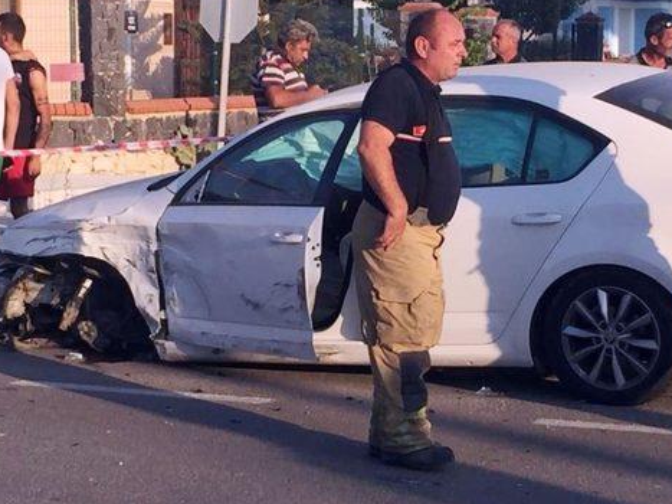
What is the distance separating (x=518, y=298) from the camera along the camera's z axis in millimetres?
7427

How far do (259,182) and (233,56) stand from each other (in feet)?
65.9

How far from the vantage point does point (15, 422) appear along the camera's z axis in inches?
292

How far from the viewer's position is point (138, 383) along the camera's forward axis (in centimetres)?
820

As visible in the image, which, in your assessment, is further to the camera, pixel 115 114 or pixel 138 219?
pixel 115 114

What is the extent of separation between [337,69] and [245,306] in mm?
19243

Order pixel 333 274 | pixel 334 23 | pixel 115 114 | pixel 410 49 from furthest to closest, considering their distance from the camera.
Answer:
1. pixel 334 23
2. pixel 115 114
3. pixel 333 274
4. pixel 410 49

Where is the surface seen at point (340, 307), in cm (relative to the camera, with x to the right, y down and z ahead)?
(2, 25, 759)

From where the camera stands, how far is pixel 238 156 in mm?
8024

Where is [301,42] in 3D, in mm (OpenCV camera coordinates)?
(-233, -1413, 11254)

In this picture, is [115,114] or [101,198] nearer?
[101,198]

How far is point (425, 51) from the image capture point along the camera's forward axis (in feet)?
20.8

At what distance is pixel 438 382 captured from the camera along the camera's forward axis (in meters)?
8.12

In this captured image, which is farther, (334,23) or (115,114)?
(334,23)

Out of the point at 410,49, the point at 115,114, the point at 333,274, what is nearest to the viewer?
the point at 410,49

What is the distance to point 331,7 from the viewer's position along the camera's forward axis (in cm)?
3297

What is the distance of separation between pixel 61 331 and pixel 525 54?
97.3 ft

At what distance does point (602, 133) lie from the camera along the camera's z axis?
741cm

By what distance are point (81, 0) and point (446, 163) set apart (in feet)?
51.1

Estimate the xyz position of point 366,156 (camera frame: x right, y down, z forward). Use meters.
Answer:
(0.11, -0.36, 6.20)

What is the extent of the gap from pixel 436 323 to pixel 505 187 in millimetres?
1214

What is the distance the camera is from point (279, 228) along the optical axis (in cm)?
764

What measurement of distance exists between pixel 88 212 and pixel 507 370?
2.22 meters
